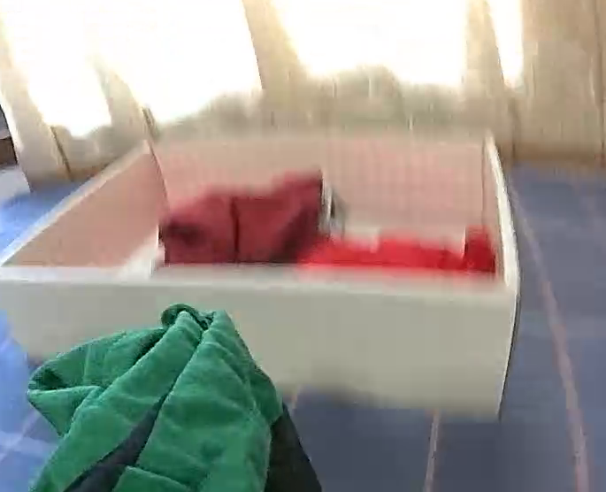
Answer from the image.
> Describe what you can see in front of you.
A white, open-topped box sits on a blue surface marked with pale lines, and it holds dark red and bright red fabric items. A green and dark fabric item is in the foreground, close to the camera. Behind the box, bright light comes through pale curtains.
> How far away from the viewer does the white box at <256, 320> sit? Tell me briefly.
Depth: 12.3 inches.
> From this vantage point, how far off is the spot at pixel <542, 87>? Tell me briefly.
23.1 inches from the camera.
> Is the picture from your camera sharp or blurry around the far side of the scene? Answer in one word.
Blurry
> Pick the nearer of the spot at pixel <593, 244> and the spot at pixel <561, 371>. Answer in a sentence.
I'd say the spot at pixel <561, 371>.
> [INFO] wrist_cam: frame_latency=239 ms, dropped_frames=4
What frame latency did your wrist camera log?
The logged frame latency was 239 ms.
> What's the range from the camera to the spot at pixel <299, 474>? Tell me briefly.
About 4.4 inches.
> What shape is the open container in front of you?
It is rectangular, with low straight sides and an open top.
